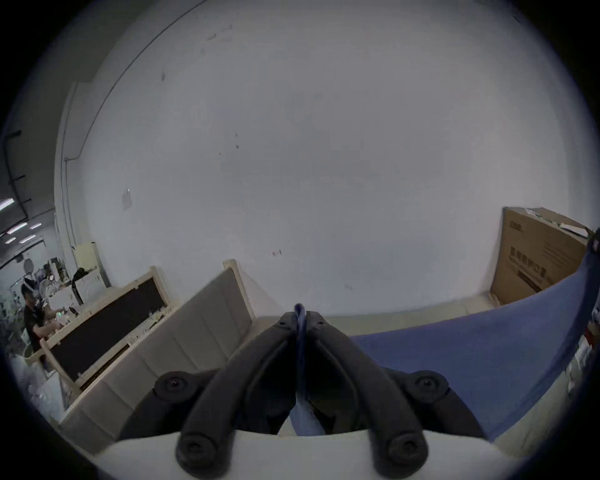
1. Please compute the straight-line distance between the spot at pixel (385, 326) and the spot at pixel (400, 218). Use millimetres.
509 mm.
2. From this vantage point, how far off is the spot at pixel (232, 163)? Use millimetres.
768 mm.
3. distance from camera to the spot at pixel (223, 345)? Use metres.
0.696 m.
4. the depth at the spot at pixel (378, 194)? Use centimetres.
67.3 cm.
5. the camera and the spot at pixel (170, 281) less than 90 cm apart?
No.
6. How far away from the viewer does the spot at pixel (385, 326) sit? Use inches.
28.7 in.
